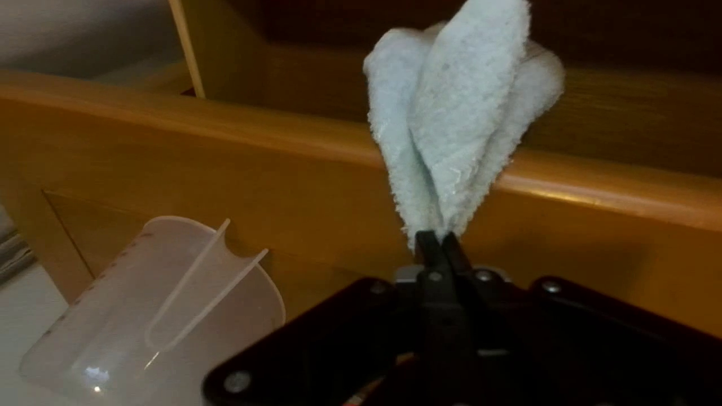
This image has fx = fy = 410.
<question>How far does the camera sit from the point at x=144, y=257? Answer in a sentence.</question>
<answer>The distance from the camera to the point at x=144, y=257 is 0.259 m.</answer>
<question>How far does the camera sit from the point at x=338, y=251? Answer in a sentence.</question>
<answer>The distance from the camera to the point at x=338, y=251 is 0.249 m.</answer>
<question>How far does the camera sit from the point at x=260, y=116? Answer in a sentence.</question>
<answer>The distance from the camera to the point at x=260, y=116 is 0.225 m.</answer>
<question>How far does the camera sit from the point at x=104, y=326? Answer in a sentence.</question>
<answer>The distance from the camera to the point at x=104, y=326 is 0.228 m.</answer>
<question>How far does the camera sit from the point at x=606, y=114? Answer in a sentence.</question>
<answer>The distance from the camera to the point at x=606, y=114 is 0.381 m.</answer>
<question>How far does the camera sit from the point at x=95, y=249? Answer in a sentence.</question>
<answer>The distance from the camera to the point at x=95, y=249 is 0.347 m.</answer>
